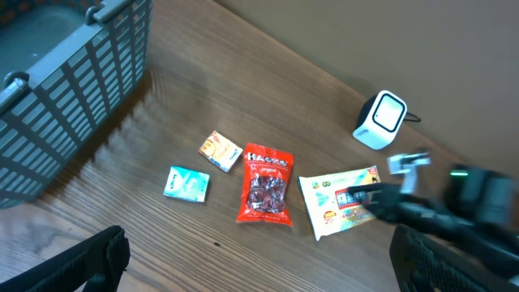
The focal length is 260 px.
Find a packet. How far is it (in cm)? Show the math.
Location: (268, 162)
Edges: (264, 220), (270, 148)
Apparent span = sqrt((270 - 264)**2 + (220 - 148)**2) = 72 px
Actual span ~ 15.3 cm
Depth = focal length * actual span / apparent span = 260 * 15.3 / 72 = 55.2 cm
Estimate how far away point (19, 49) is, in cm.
47.4
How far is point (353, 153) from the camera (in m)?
0.662
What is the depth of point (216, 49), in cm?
63.5
